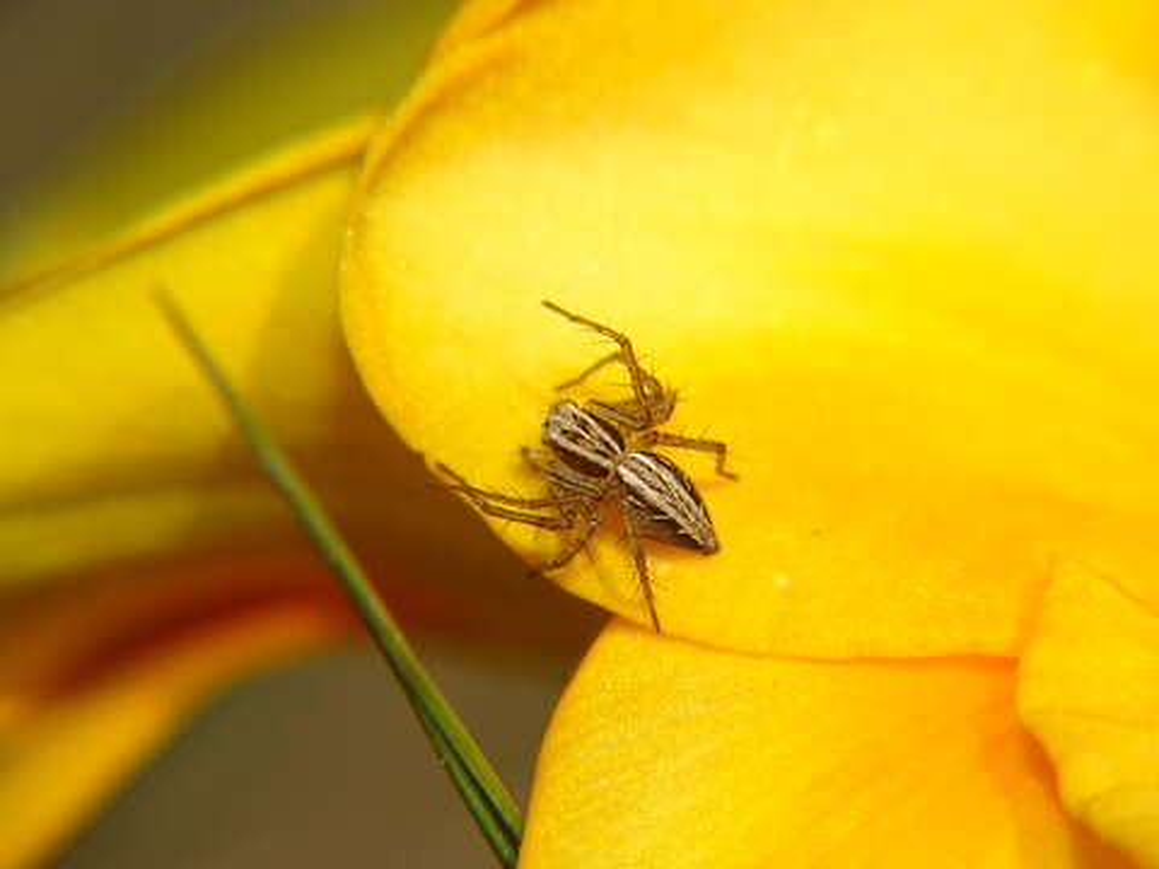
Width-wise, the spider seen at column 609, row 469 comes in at 0.3 inches.
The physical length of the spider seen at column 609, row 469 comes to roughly 0.5 inches.
